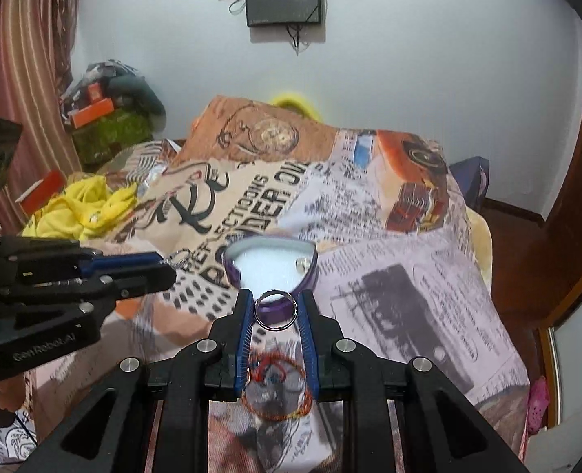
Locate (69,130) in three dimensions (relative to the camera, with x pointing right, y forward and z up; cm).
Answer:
(-147.4, 108.6, 72.3)

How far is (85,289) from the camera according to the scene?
3.51 inches

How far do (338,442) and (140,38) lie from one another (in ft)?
6.71

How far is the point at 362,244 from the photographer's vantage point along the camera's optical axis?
1.024ft

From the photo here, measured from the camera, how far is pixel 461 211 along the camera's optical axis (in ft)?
1.42

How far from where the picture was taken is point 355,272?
0.906 feet

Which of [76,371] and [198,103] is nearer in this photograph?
[76,371]

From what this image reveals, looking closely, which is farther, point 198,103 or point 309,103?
point 198,103

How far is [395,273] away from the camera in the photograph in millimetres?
269

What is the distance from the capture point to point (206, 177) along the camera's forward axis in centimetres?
51.7

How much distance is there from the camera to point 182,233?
31.2 cm

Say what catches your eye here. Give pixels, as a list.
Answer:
- plain silver ring (275,309)
- dark screen (284,2)

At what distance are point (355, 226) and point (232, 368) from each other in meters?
0.31

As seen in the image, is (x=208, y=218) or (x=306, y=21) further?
(x=306, y=21)

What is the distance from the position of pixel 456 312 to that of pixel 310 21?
1.33 m

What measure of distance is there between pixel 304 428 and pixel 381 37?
148.4 centimetres

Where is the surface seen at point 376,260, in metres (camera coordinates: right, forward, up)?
(0.102, 0.287, -0.028)

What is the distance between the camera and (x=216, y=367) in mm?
69
